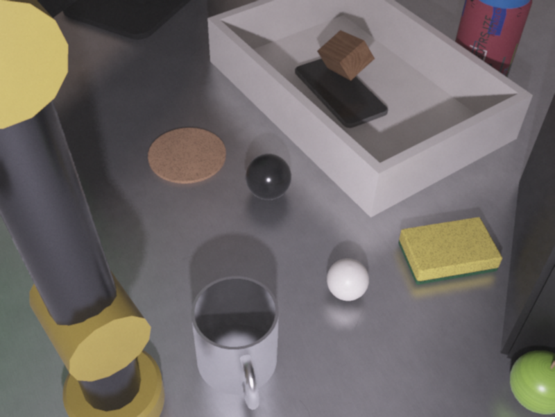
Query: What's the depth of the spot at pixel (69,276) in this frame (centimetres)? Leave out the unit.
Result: 47.4
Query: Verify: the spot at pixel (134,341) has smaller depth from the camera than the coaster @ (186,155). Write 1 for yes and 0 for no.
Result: 1
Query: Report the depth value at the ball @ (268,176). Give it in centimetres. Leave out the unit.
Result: 81.2
